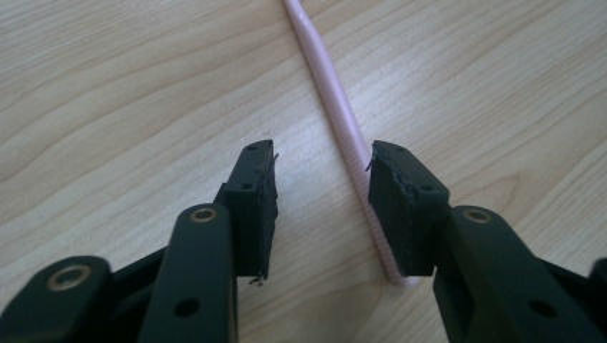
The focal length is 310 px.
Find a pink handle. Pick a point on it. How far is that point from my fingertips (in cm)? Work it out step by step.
Where the fingertips would meet: pixel (331, 177), depth ≈ 11.2 cm
Pink handle: pixel (352, 145), depth ≈ 13.3 cm
Forward = object depth − fingertip depth = 13.3 − 11.2 = 2.1 cm
Right of the fingertips ≈ 1.1 cm
Down from the fingertips ≈ -1.3 cm
Total distance = √(forward² + right² + down²) = √(2.1² + 1.1² + (-1.3)²) = 2.7 cm
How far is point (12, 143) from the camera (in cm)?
12.2
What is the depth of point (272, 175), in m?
0.101
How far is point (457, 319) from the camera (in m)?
0.066
